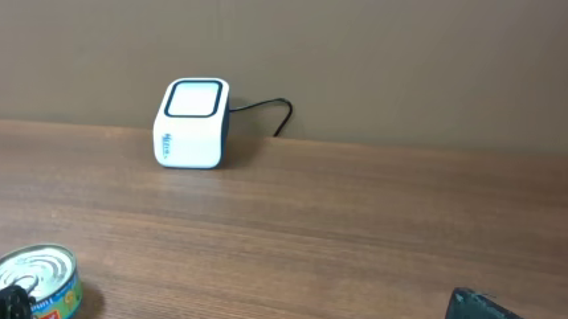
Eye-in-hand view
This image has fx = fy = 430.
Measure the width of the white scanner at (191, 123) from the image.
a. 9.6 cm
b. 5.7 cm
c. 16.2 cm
a
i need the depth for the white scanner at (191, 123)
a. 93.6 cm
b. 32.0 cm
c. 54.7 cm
c
